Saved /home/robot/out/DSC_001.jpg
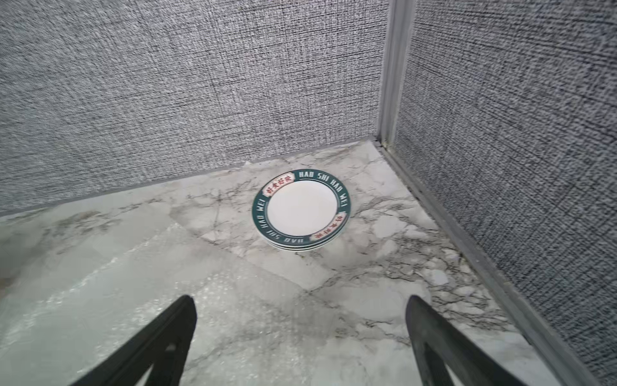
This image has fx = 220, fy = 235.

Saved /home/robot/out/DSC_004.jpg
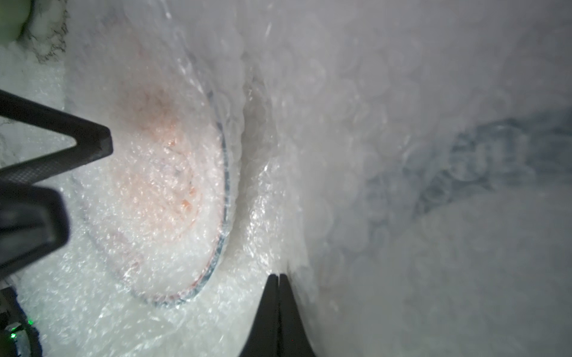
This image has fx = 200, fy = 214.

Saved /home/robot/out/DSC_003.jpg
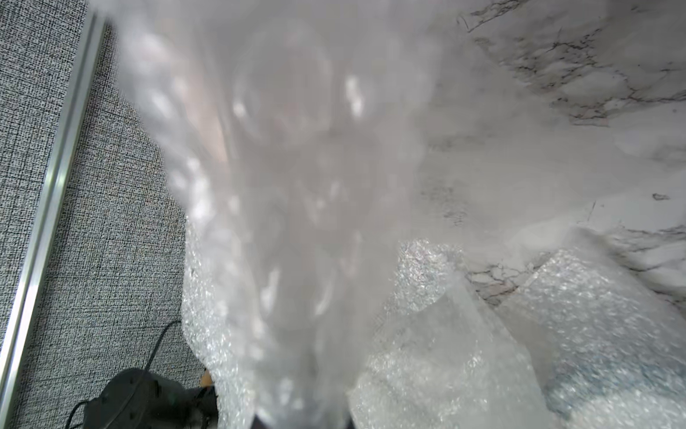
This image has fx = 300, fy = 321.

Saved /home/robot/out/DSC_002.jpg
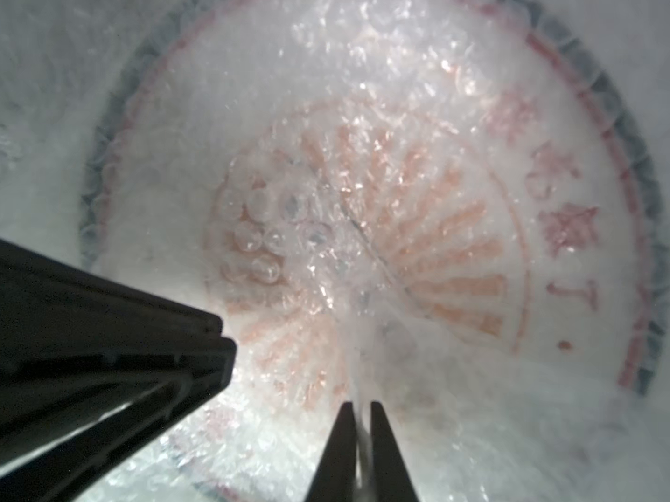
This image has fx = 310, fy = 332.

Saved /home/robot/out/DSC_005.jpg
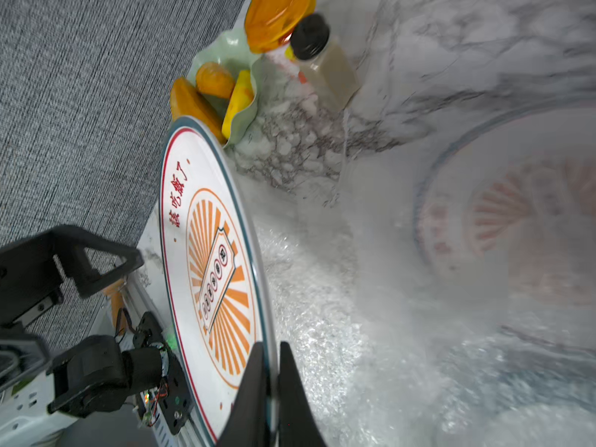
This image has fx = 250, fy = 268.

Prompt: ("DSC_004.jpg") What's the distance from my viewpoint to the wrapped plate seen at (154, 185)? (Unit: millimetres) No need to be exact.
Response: Maybe 131 mm.

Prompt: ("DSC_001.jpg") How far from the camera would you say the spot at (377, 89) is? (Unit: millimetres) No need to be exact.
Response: It's about 532 mm away.

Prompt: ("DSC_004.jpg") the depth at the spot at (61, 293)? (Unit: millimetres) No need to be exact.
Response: It's about 205 mm away.

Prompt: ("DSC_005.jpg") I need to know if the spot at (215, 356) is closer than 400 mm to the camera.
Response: Yes.

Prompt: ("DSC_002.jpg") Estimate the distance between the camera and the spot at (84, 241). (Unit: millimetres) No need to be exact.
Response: About 143 mm.

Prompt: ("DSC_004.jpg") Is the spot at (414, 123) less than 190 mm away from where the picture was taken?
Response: Yes.

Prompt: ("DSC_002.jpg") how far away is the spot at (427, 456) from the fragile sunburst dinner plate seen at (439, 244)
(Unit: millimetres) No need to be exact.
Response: They're about 76 mm apart.

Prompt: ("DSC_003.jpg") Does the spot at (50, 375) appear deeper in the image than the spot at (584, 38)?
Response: Yes.

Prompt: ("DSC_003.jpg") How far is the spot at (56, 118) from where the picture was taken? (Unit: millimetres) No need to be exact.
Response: Somewhere near 489 mm.

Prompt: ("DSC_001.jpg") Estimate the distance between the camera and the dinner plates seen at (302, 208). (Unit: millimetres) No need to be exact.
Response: Roughly 423 mm.

